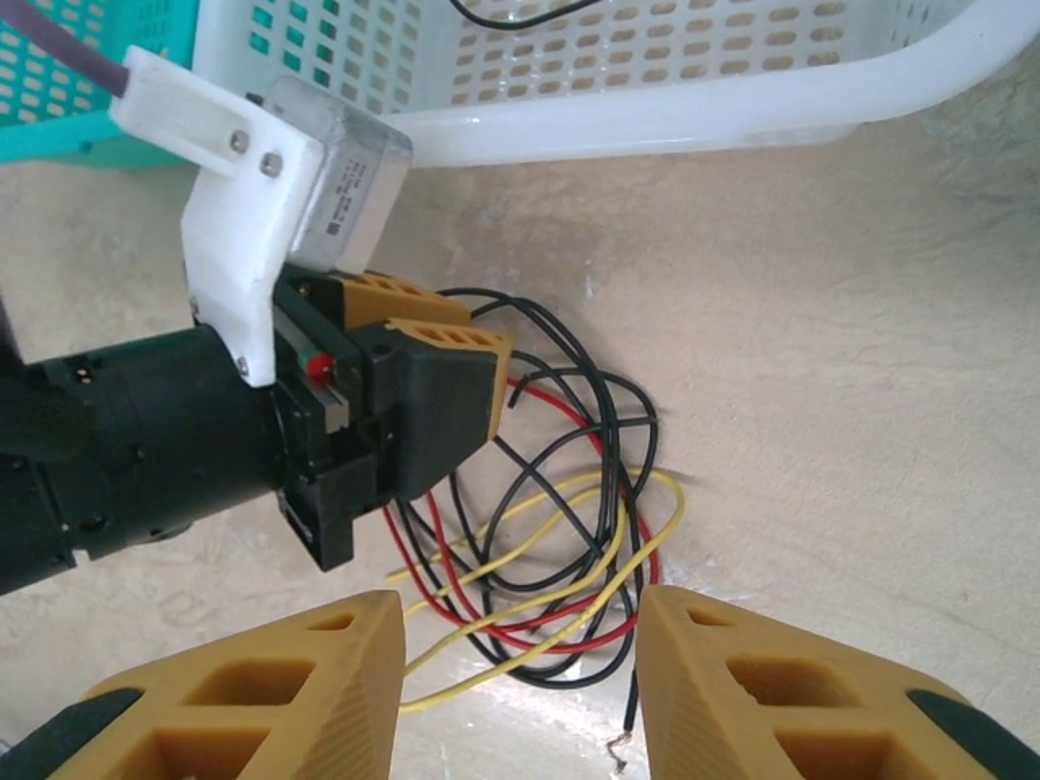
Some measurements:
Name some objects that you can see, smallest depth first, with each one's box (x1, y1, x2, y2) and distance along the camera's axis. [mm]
- white plastic basket: [193, 0, 1040, 166]; 270 mm
- black wire: [398, 288, 658, 689]; 272 mm

